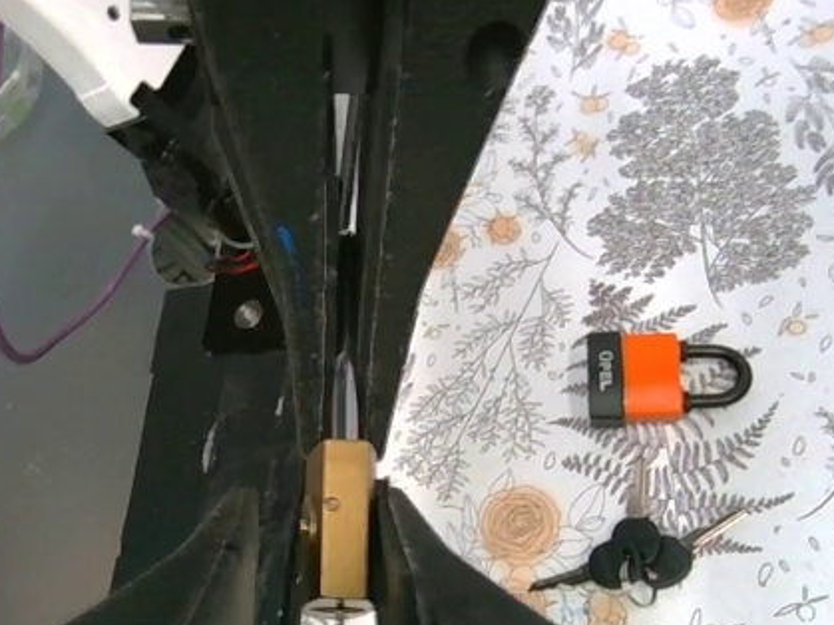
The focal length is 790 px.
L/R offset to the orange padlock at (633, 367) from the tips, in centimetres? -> Close to 14.7 centimetres right.
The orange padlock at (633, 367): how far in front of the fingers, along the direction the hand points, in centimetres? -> About 16.9 centimetres, forward only.
